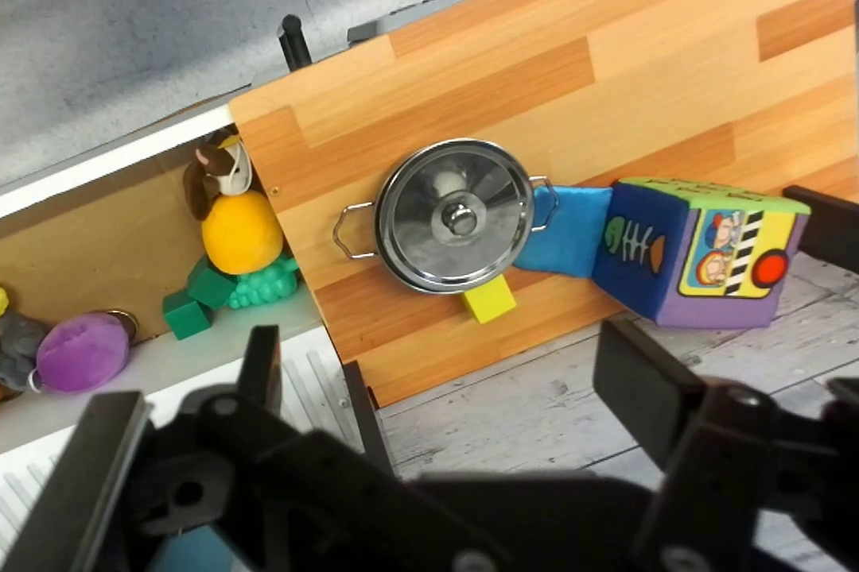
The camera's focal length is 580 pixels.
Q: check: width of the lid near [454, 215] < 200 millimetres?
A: yep
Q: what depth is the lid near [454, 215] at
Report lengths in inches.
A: 14.7 inches
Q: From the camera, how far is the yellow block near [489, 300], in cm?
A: 41.2 centimetres
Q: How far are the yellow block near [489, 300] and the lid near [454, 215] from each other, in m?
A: 0.074 metres
